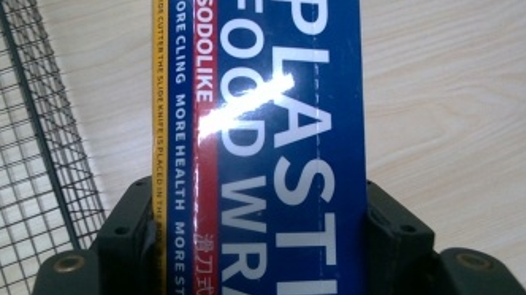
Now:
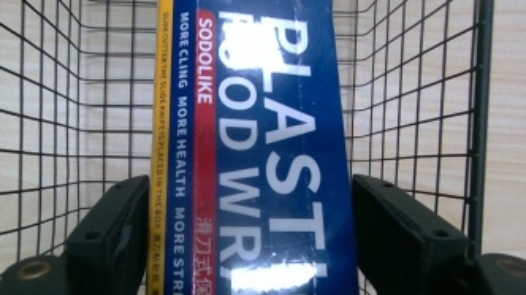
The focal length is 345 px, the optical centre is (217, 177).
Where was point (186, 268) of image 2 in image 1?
moved
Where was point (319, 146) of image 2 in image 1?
moved
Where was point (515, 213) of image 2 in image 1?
hidden
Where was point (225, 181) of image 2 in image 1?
moved
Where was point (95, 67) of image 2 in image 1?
out of view
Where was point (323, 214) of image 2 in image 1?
moved
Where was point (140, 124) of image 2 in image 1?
out of view
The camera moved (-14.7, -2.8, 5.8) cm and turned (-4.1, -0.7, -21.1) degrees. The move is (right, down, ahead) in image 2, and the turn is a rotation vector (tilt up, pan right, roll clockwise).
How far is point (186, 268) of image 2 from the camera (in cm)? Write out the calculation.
Match in image 1: it moved, so can't triangulate
Depth ≈ 7.0 cm
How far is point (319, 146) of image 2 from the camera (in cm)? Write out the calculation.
Match in image 1: it moved, so can't triangulate
Depth ≈ 7.8 cm
